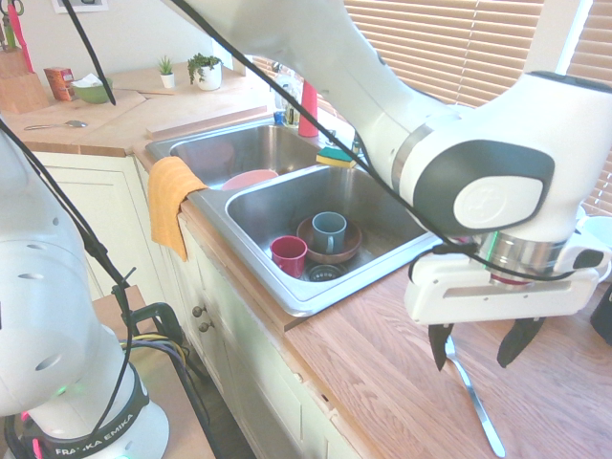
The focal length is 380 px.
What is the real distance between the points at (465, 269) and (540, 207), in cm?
10.1
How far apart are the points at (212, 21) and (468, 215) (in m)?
0.220
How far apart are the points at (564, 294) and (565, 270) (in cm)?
6.1
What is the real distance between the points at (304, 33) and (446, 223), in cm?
17.2
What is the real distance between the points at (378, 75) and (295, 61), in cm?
8.5
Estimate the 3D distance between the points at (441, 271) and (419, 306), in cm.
4.8
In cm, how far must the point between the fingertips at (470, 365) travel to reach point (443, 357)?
5.9
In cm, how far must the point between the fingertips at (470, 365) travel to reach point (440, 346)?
7.6
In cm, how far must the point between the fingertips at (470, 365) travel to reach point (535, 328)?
9.4
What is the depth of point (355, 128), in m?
0.383
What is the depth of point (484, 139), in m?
0.275
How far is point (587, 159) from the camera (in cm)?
29.0
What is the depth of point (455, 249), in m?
0.377
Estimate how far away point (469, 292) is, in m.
0.394
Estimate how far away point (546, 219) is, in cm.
32.1
